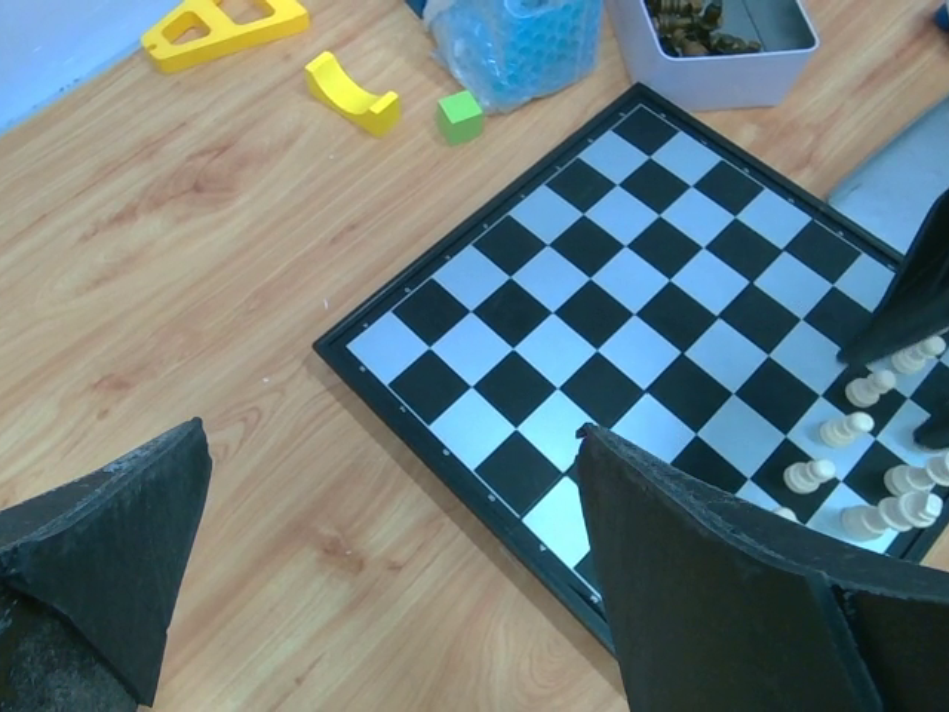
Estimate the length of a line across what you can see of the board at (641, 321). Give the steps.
Physical span ≈ 27.7 cm
Edge pixels: (509, 187), (839, 522)
Span in pixels = √((839 - 509)² + (522 - 187)²) = 470 px
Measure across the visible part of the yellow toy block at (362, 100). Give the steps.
Physical span ≈ 8.2 cm
Edge pixels: (306, 65), (397, 122)
Span in pixels = √((397 - 306)² + (122 - 65)²) = 107 px
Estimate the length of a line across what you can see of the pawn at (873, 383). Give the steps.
Physical span ≈ 2.9 cm
Edge pixels: (851, 401), (891, 371)
Span in pixels = √((891 - 851)² + (401 - 371)²) = 50 px
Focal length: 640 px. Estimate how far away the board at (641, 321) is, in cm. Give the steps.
Depth = focal length × physical span / span in pixels = 640 × 27.7 / 470 = 37.7 cm
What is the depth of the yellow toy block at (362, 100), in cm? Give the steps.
Depth = focal length × physical span / span in pixels = 640 × 8.2 / 107 = 49.0 cm
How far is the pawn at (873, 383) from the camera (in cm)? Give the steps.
Depth = focal length × physical span / span in pixels = 640 × 2.9 / 50 = 37.1 cm
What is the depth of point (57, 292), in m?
0.436
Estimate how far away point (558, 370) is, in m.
0.380
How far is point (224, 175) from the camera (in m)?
0.474
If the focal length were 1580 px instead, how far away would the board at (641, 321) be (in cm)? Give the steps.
Depth = focal length × physical span / span in pixels = 1580 × 27.7 / 470 = 93.1 cm
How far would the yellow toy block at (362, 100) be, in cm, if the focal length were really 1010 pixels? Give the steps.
Depth = focal length × physical span / span in pixels = 1010 × 8.2 / 107 = 77.4 cm
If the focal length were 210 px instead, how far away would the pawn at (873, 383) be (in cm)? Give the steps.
Depth = focal length × physical span / span in pixels = 210 × 2.9 / 50 = 12.2 cm
